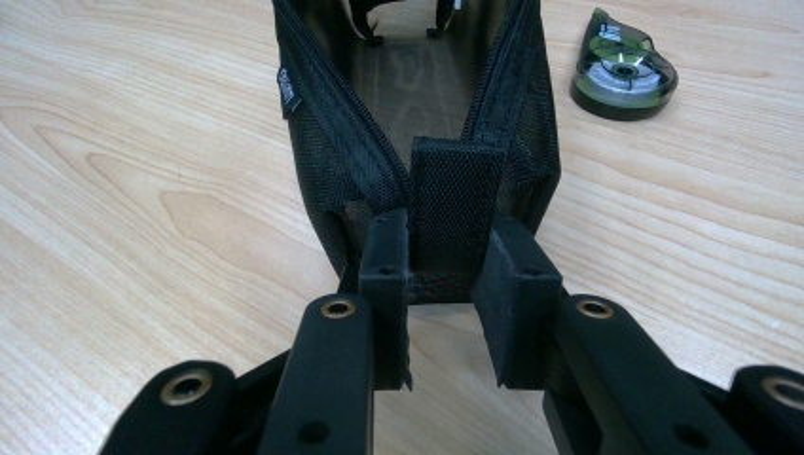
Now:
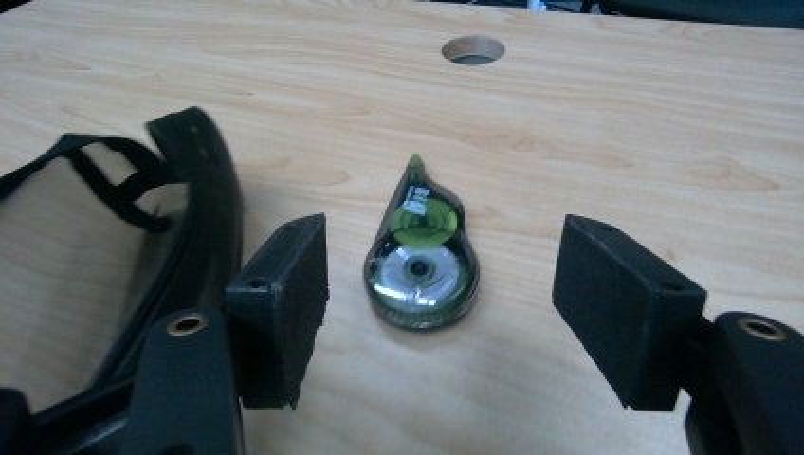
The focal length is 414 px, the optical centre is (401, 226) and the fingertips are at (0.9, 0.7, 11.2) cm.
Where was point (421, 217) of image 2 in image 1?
[617, 42]
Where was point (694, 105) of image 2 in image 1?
out of view
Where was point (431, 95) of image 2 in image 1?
out of view
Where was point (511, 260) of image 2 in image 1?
[693, 85]
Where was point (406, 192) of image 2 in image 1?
[599, 27]
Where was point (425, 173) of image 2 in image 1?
[611, 18]
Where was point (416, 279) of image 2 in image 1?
[624, 75]
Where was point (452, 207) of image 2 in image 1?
[642, 38]
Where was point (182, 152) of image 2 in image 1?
out of view
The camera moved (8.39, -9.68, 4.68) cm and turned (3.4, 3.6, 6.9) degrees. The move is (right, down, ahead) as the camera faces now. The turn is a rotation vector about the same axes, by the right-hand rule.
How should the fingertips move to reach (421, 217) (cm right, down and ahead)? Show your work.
Same point in image 1: (617, 42)
Lens distortion: small
Corrected for the turn = (617, 42) rotated by (-3.4, -3.6, -6.9) degrees = (559, 54)
Disparity in y = 54 - 217 = -163 px
Pixels from centre = 54 - 226 = -172 px
Depth = (focal length * move down - pixels from centre * move ahead) / disparity = (414 * (-9.68) - (-172) * 4.68) / (-163) = (-4007.52 - (-804.96)) / (-163) = -3202.56 / (-163) = 19.6 cm
Right of the camera = (x - centre x) * depth / focal length = (421 - 401) * 19.6 / 414 = 0.9 cm
Down from the camera = (y - centre y) * depth / focal length = (217 - 226) * 19.6 / 414 = -0.4 cm
Offset = (right, down, depth) - fingertips = (0.9, -0.4, 19.6) - (0.9, 0.7, 11.2) = (0.0, -1.1, 8.4) cm
Would the fingertips close on that exact spot? no
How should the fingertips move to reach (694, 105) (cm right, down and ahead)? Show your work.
Same point in image 1: out of view, so can't triangulate
Depth by eye ≈ 25.6 cm
Right of the camera ≈ 18.4 cm
Down from the camera ≈ -7.6 cm
Offset = (right, down, depth) - fingertips = (18.4, -7.6, 25.6) - (0.9, 0.7, 11.2) = (17.5, -8.3, 14.4) cm
Would the fingertips close on that exact spot? no
